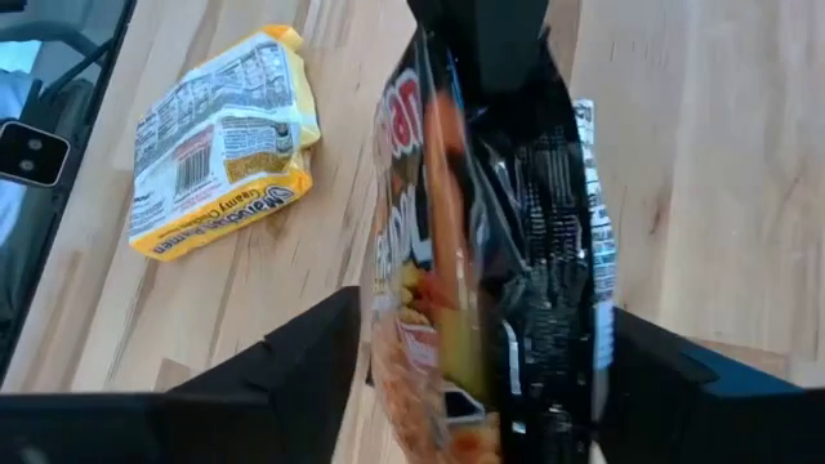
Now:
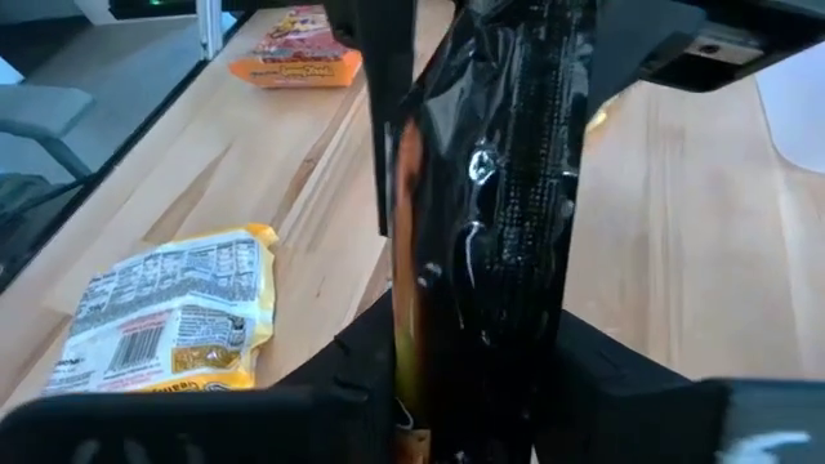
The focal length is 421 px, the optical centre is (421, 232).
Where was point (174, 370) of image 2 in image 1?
[231, 181]
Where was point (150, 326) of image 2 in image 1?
[198, 149]
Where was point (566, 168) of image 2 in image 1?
moved
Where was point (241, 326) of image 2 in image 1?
[286, 132]
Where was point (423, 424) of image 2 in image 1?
moved
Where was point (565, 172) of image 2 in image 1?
moved
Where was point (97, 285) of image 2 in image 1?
[143, 129]
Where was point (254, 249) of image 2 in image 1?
[279, 52]
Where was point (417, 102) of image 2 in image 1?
moved
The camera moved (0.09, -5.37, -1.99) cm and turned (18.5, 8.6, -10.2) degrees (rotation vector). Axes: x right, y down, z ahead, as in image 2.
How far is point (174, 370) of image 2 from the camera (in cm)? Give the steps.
Match in image 1: (231, 181)
Lens distortion: small
Corrected for the turn = (231, 181) rotated by (-18.5, -8.6, 10.2) degrees = (150, 277)
Parallax in y = 277 - 370 = -93 px
Pixels from centre = 277 - 232 = 45 px
Depth = (focal length × move down - pixels from centre × move ahead) / parallax = (421 × (-5.37) - 45 × (-1.99)) / (-93) = (-2260.77 - (-89.55)) / (-93) = -2171.22 / (-93) = 23.3 cm
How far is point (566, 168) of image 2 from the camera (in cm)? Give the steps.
Match in image 1: it moved, so can't triangulate
Depth by eye ≈ 6.5 cm
